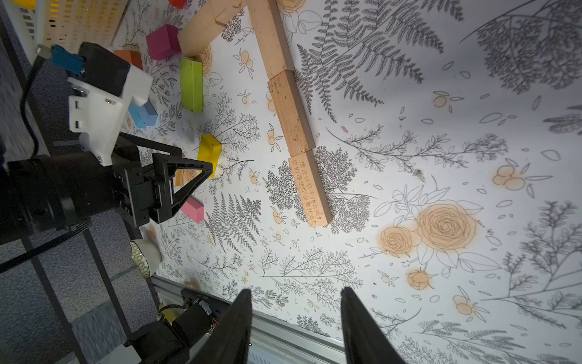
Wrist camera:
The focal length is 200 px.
1. Can you tell how far point (522, 264) is from the camera?
14.8 centimetres
2. Let me know the depth of point (532, 26).
11.9 centimetres
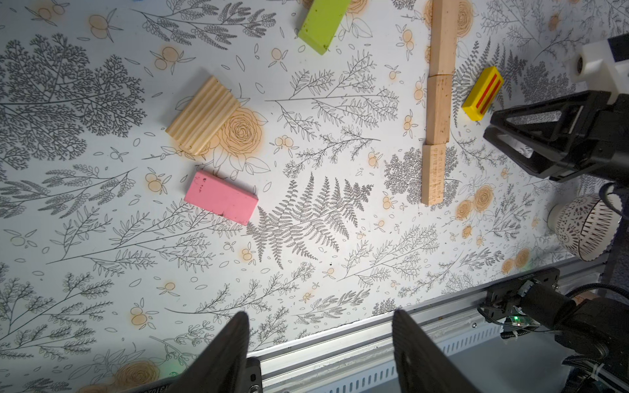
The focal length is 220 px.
3. Can you tell how far point (245, 216) is from the camera?
21.9 centimetres
4. Let me know the depth of point (263, 69).
20.9 centimetres
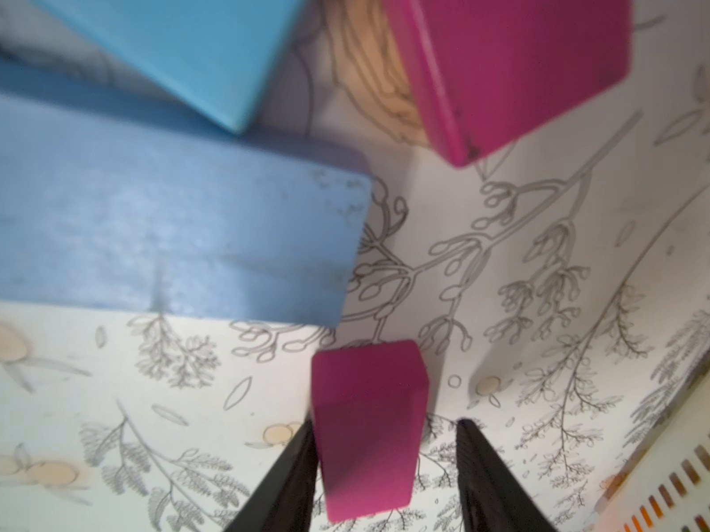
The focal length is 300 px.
5. Can you tell how far point (37, 436) is from the camera?
8.4 centimetres
6. Let me know the depth of point (51, 389).
7.7 centimetres
